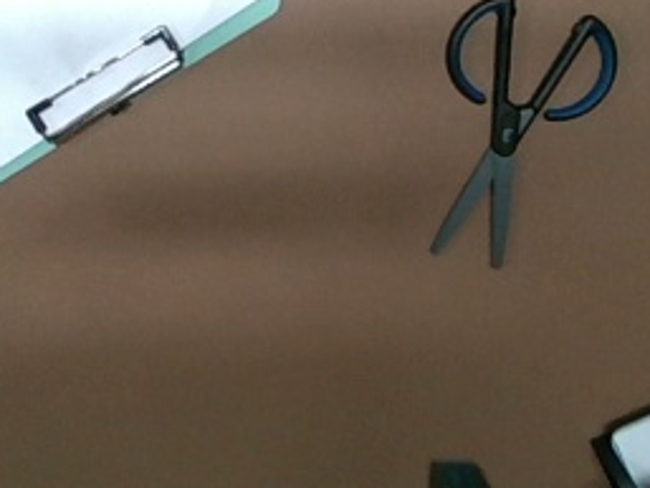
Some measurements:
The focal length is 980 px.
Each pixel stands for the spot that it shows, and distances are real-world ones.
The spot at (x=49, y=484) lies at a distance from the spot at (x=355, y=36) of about 346 mm.
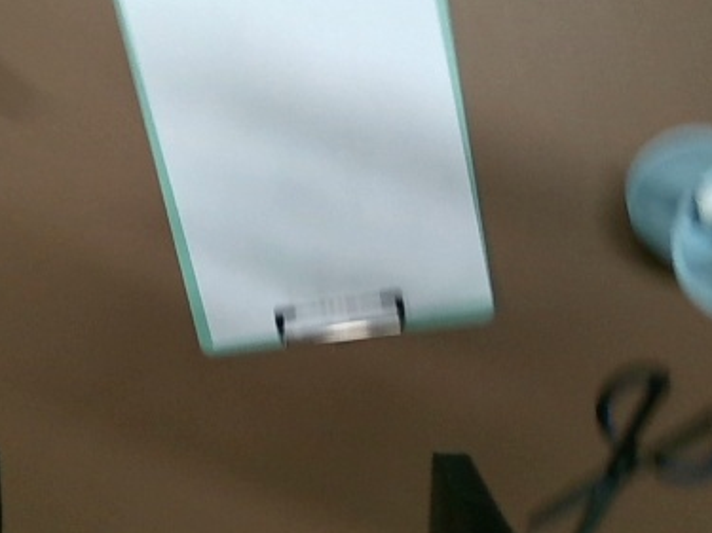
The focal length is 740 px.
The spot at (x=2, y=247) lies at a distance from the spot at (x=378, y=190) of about 297 mm.
